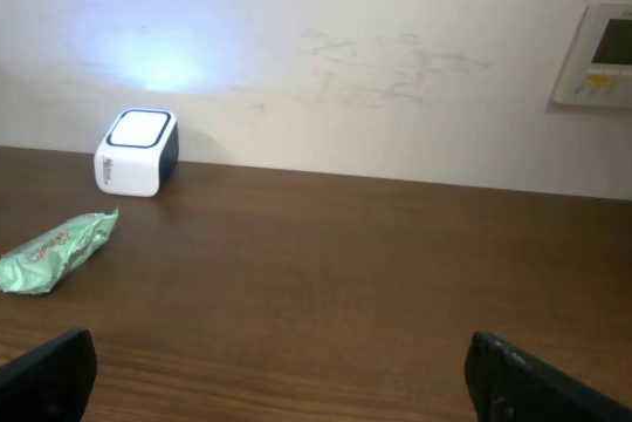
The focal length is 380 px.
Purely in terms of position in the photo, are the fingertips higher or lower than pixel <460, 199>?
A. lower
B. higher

A

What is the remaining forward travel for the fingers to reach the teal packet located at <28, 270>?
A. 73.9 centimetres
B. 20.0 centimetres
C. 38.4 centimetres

B

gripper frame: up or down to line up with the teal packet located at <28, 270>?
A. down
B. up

A

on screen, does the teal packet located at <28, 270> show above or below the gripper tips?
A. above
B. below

A

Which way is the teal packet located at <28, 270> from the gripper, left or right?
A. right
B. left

B

